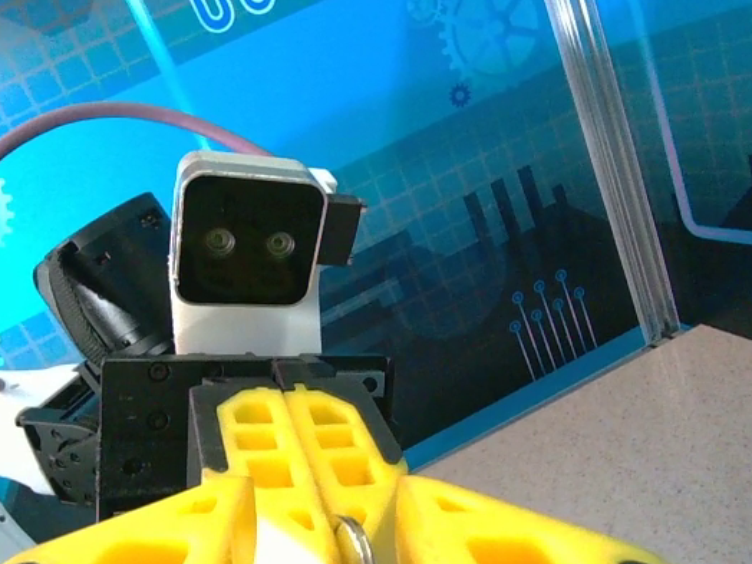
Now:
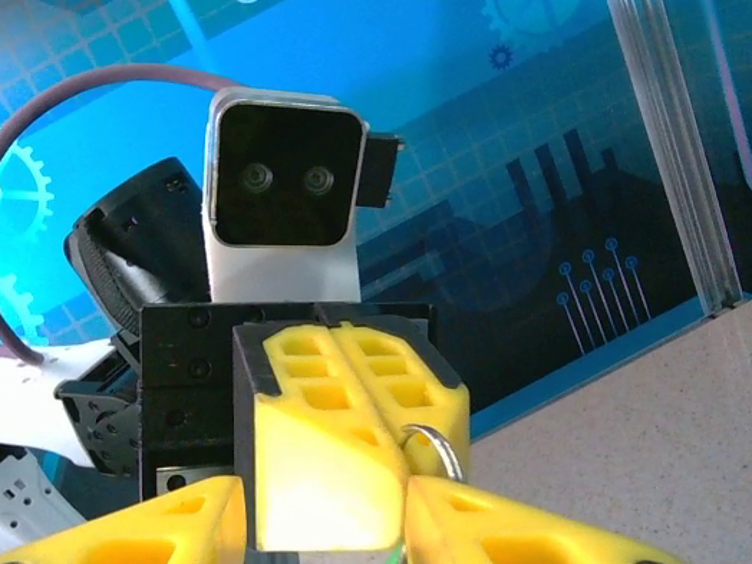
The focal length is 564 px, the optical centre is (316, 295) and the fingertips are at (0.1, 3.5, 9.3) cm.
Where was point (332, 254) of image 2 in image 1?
[293, 308]
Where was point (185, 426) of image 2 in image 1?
[142, 475]
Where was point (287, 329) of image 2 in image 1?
[242, 392]
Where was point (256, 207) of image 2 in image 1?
[218, 268]
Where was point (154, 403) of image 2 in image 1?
[112, 452]
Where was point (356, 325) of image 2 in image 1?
[310, 388]
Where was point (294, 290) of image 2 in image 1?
[261, 341]
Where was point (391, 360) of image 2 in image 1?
[338, 430]
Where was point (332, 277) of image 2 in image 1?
[293, 326]
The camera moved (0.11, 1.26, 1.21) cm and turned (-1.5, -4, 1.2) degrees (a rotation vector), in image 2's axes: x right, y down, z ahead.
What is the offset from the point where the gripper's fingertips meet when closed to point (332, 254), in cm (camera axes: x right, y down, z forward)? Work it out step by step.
Match in image 1: (293, 308)
Lens distortion: small
Corrected for the turn = (293, 308) rotated by (1.5, 4, -1.2) degrees = (333, 293)
Shift in y = 293 - 254 = 39 px
Pixels from centre = 293 - 295 = -2 px
Depth = (focal length * move down - pixels from centre * move ahead) / shift = (564 * 1.26 - (-2) * 1.21) / 39 = (710.64 - (-2.42)) / 39 = 713.06 / 39 = 18.3 cm
Right of the camera = (x - centre x) * depth / focal length = (332 - 316) * 18.3 / 564 = 0.5 cm
Down from the camera = (y - centre y) * depth / focal length = (254 - 295) * 18.3 / 564 = -1.3 cm
Offset = (right, down, depth) - fingertips = (0.5, -1.3, 18.3) - (0.1, 3.5, 9.3) = (0.4, -4.8, 9.0) cm
Between the fingers? no
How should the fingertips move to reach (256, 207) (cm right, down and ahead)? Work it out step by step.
Match in image 1: (218, 268)
Lens distortion: small
Corrected for the turn = (218, 268) rotated by (1.5, 4, -1.2) degrees = (257, 255)
Shift in y = 255 - 207 = 48 px
Pixels from centre = 255 - 295 = -40 px
Depth = (focal length * move down - pixels from centre * move ahead) / shift = (564 * 1.26 - (-40) * 1.21) / 48 = (710.64 - (-48.4)) / 48 = 759.04 / 48 = 15.8 cm
Right of the camera = (x - centre x) * depth / focal length = (256 - 316) * 15.8 / 564 = -1.7 cm
Down from the camera = (y - centre y) * depth / focal length = (207 - 295) * 15.8 / 564 = -2.5 cm
Offset = (right, down, depth) - fingertips = (-1.7, -2.5, 15.8) - (0.1, 3.5, 9.3) = (-1.8, -6.0, 6.5) cm
Between the fingers? no
